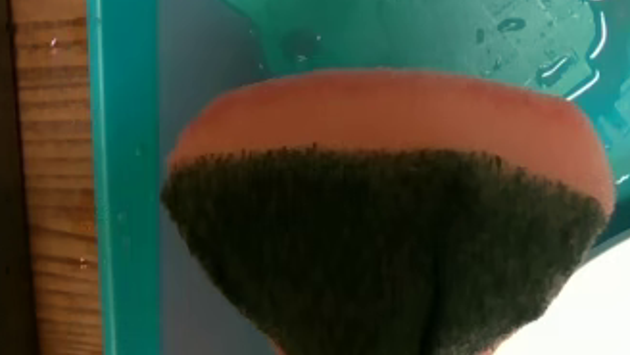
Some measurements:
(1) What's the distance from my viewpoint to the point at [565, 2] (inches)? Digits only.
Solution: 6.6
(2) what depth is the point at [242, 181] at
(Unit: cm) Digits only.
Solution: 8.0
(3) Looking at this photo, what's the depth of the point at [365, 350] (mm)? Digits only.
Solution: 75
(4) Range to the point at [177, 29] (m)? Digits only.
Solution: 0.182
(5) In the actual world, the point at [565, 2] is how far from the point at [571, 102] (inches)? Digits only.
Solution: 1.1
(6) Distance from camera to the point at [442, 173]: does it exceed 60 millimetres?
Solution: yes
